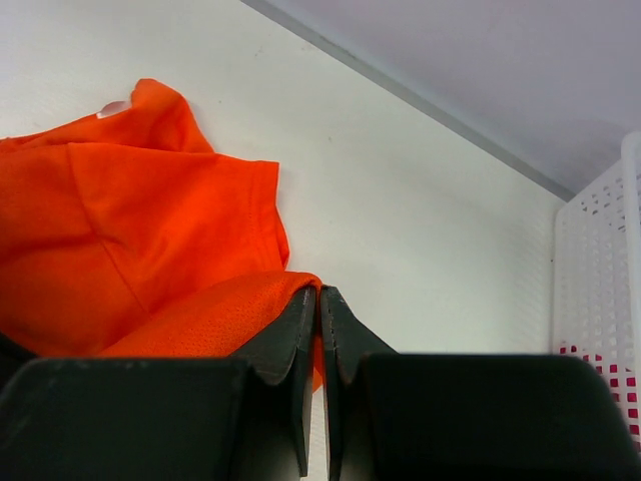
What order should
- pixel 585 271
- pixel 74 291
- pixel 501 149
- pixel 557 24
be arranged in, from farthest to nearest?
pixel 501 149 → pixel 585 271 → pixel 557 24 → pixel 74 291

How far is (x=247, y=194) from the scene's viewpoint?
28.2cm

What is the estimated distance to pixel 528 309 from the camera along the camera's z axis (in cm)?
37.9

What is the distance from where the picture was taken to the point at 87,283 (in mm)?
230

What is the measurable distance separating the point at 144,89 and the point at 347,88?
182 millimetres

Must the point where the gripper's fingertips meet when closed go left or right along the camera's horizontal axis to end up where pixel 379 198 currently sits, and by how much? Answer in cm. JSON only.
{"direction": "right", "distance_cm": 5.5}

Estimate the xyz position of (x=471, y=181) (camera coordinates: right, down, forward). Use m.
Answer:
(0.157, -0.058, 0.402)

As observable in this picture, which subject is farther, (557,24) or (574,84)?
(574,84)

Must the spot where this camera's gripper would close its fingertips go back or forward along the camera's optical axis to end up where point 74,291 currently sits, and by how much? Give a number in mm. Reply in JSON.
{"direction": "forward", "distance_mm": 78}

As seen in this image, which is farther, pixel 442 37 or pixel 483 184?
pixel 483 184

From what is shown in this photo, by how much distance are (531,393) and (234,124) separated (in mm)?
319

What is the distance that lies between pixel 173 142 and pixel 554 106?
0.368 meters

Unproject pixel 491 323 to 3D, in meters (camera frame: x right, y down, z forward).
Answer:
(0.159, 0.077, 0.357)

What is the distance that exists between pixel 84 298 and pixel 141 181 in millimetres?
78

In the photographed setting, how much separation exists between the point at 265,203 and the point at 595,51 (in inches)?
12.34

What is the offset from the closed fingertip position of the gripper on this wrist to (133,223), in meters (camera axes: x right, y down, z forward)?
(-0.115, -0.030, 0.097)

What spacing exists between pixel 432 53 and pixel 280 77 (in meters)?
0.158

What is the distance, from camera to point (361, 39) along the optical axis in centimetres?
40.2

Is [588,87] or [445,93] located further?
[445,93]

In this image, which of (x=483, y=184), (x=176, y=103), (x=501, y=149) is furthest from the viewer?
(x=501, y=149)

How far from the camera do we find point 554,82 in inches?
14.73

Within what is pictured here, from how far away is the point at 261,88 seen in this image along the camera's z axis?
34.1 centimetres

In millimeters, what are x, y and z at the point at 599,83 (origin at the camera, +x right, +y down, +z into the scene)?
(261, -144, 361)

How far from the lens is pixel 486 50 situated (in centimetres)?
37.0

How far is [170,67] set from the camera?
31.4 centimetres

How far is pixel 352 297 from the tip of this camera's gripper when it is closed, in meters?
0.168

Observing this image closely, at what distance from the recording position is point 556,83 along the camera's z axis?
1.228ft
